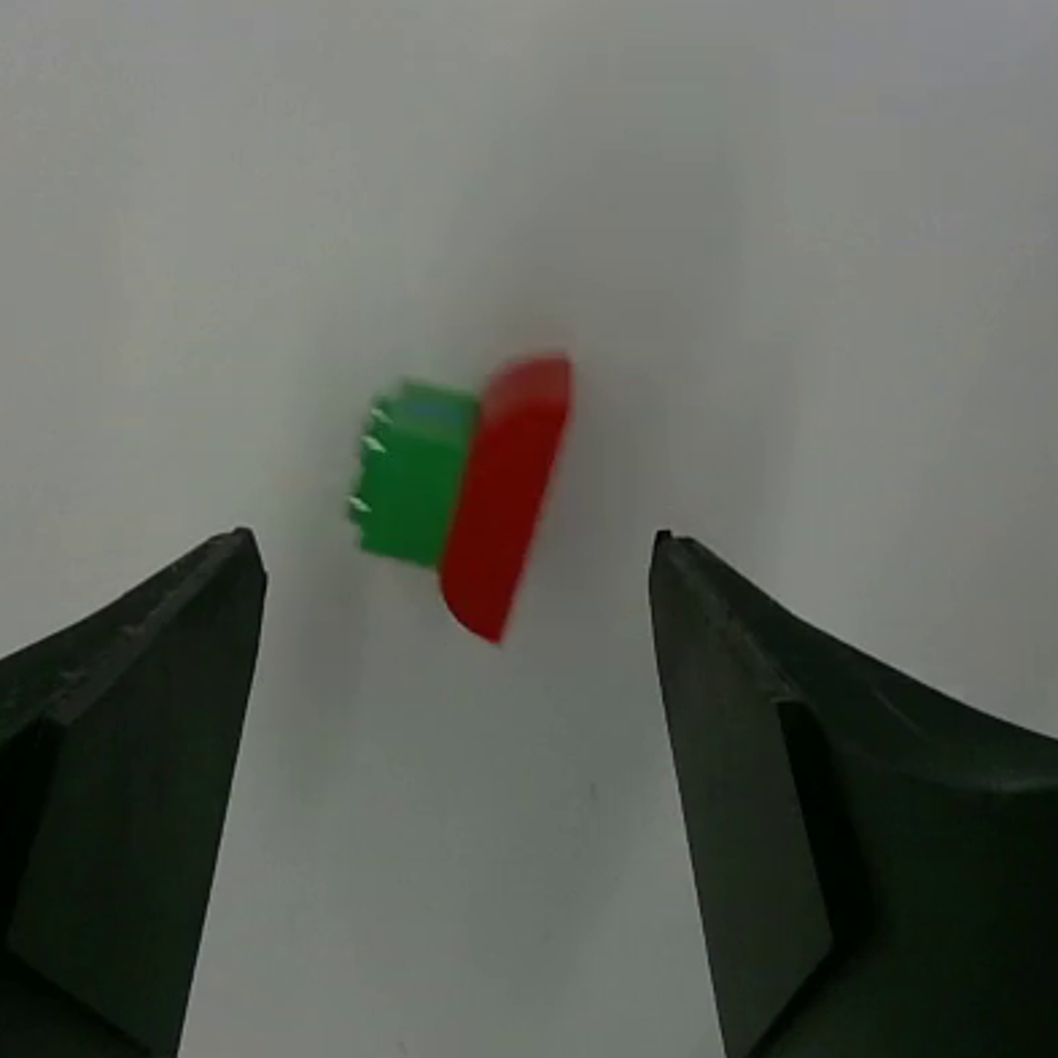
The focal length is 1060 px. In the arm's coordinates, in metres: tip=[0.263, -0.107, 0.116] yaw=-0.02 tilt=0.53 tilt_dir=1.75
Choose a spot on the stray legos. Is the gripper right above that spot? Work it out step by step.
Stray legos: pixel (464, 485)
Spot straight below the gripper: (524, 342)
Gap right in the picture ≈ -0.010 m
Gap up in the picture ≈ -0.026 m
Picture right, in the arm's axes = (cos(yaw), sin(yaw)) = (cos(-0.02), sin(-0.02)) = (1.000, -0.020)
Picture up, in the arm's axes = (-sin(yaw), cos(yaw)) = (0.020, 1.000)
Move = gap right × picture right + gap up × picture up = -0.010 × (1.000, -0.020) + (-0.026) × (0.020, 1.000) = (-0.011, -0.026) m
Goal = tip + move = (0.263, -0.107) + (-0.011, -0.026) = (0.252, -0.133) m
Distance to move = √((-0.011)² + (-0.026)²) = 0.028 m
Lined up (within 0.02 m)? 0.028 ≥ 0.02, so no
